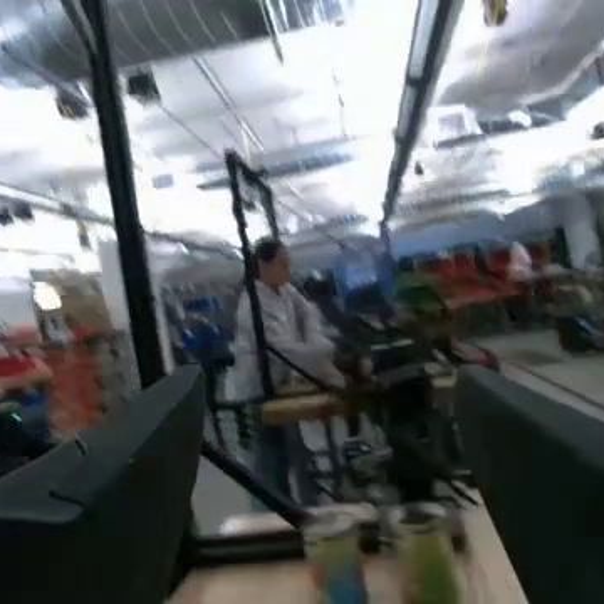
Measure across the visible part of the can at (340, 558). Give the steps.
Physical size ≈ 6.5 cm
Edge pixels: (308, 563), (361, 556)
Size in the image = √((361 − 308)² + (563 − 556)²) = 53 px
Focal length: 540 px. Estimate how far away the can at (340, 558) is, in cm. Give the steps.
Depth = focal length × physical size / size in the image = 540 × 6.5 / 53 = 66.2 cm
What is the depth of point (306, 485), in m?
2.118
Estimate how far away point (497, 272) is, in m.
5.756
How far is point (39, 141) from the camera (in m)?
4.046
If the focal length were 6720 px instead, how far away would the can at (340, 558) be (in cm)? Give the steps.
Depth = focal length × physical size / size in the image = 6720 × 6.5 / 53 = 824.2 cm
